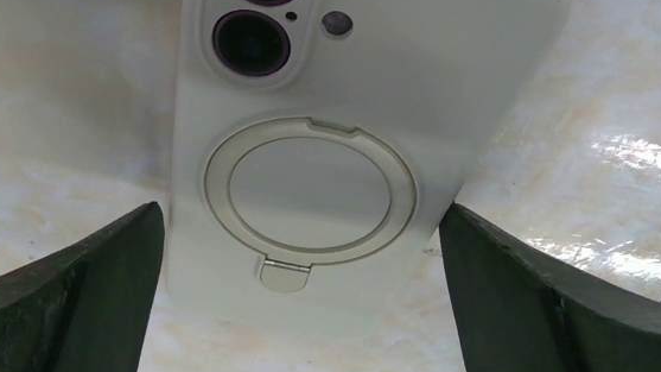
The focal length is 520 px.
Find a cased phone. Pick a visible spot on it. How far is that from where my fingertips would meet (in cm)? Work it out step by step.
Where the fingertips would meet: at (302, 210), depth ~ 14.9 cm
Cased phone: at (376, 4), depth ~ 10.2 cm
Forward = object depth - fingertip depth = 10.2 - 14.9 = -4.7 cm
Right of the fingertips ~ 1.6 cm
Down from the fingertips ~ -4.7 cm
Straight-line distance = sqrt(forward**2 + right**2 + down**2) = sqrt((-4.7)**2 + 1.6**2 + (-4.7)**2) = 6.8 cm
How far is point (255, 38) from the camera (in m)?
0.107
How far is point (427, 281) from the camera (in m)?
0.179
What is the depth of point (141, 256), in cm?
12.6
